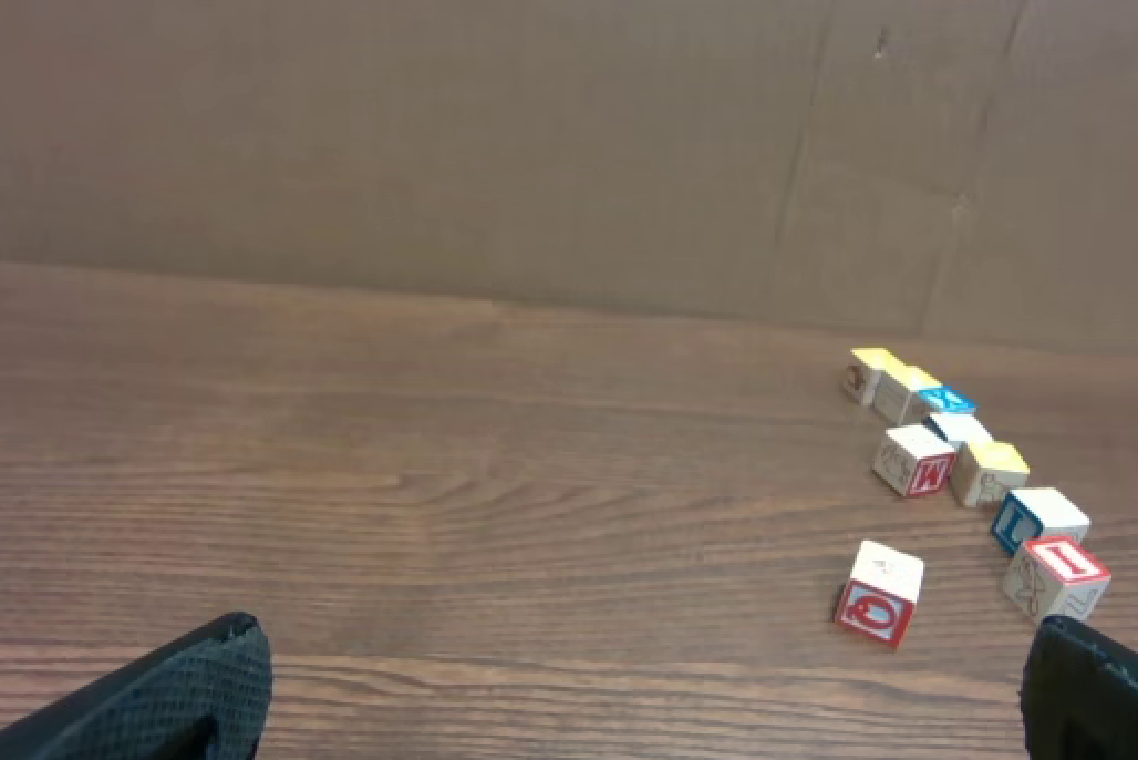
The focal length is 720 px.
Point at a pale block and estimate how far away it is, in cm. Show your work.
Location: (915, 457)
Edges: (880, 449), (949, 474)
Apparent size = √((949 − 880)² + (474 − 449)²) = 73 px
Actual size ≈ 4.2 cm
Depth = focal length × actual size ÷ apparent size = 720 × 4.2 ÷ 73 = 41.4 cm
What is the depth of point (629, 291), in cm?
62.6
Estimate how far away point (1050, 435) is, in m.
0.510
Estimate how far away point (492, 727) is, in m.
0.265
